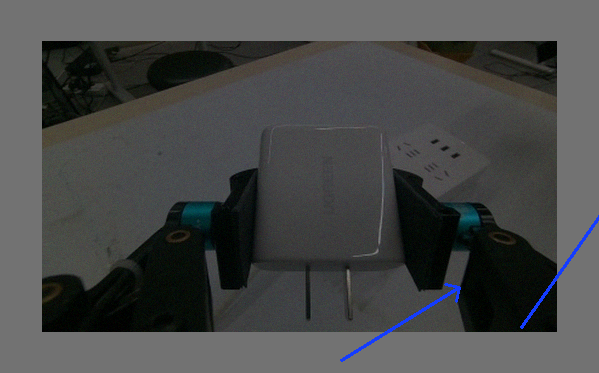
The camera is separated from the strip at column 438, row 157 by 289 millimetres.
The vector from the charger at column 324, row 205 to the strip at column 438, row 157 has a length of 246 millimetres.
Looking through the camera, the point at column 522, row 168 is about 328 millimetres away.
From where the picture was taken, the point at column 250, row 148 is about 326 millimetres away.
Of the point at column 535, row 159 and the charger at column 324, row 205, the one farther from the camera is the point at column 535, row 159.
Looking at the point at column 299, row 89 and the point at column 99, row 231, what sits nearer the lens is the point at column 99, row 231.
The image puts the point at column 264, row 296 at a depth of 207 millimetres.
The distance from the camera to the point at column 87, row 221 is 244 millimetres.
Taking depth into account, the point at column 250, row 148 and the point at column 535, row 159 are 370 millimetres apart.
